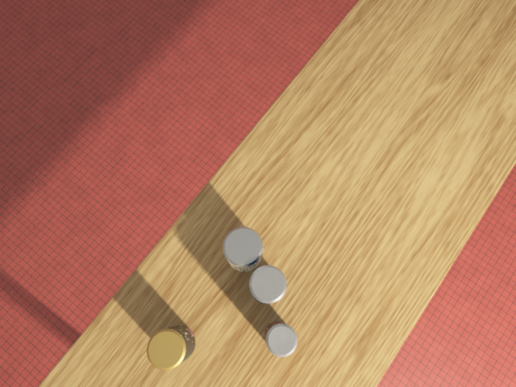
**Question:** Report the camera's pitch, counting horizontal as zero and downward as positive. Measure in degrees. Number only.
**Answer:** 74

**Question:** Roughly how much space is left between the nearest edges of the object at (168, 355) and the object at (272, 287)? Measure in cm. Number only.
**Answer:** 13.7

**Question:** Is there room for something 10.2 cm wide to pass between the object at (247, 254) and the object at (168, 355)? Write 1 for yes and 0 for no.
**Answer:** 1

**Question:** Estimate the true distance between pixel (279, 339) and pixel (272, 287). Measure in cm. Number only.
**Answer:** 8.6

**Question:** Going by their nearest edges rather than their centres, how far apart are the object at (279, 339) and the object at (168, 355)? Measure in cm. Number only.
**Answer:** 13.5

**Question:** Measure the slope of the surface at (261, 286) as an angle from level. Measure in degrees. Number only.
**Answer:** 0

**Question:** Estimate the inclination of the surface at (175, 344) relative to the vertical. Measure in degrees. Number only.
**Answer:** 90

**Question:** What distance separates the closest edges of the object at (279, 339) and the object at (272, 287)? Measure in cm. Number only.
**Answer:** 3.5

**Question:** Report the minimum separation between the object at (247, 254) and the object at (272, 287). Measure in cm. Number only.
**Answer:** 1.1

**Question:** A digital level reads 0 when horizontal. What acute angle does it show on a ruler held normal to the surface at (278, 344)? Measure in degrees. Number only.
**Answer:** 90

